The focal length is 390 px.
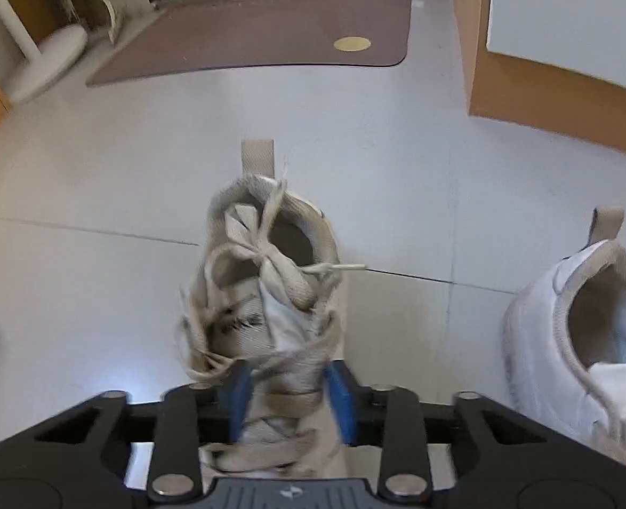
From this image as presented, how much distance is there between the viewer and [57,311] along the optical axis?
0.332m

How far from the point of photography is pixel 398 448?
6.7cm

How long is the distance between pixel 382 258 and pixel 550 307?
157 millimetres

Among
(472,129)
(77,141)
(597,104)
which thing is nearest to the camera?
(597,104)

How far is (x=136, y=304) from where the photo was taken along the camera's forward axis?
1.062 feet

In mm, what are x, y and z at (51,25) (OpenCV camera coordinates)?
(-676, -621, 754)

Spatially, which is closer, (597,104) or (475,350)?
(475,350)

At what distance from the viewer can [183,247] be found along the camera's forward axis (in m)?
0.353

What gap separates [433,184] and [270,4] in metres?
0.581

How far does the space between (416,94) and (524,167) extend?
162 mm

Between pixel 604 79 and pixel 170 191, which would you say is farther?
pixel 170 191

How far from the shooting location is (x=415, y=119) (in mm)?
416

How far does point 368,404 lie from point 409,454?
31 mm

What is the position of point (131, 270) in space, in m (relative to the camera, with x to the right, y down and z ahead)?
(-0.169, 0.013, 0.346)

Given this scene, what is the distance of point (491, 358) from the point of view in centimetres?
25.9

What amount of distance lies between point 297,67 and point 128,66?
1.149 feet

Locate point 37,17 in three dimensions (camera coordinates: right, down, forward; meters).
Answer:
(-0.691, -0.622, 0.697)

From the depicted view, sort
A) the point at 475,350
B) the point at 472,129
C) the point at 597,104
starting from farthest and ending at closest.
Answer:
the point at 472,129 → the point at 597,104 → the point at 475,350

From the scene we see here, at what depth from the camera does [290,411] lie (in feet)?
0.422

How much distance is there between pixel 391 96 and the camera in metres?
0.447

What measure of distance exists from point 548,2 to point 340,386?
348mm

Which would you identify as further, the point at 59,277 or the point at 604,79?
the point at 59,277

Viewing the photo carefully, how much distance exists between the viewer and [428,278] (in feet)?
0.997
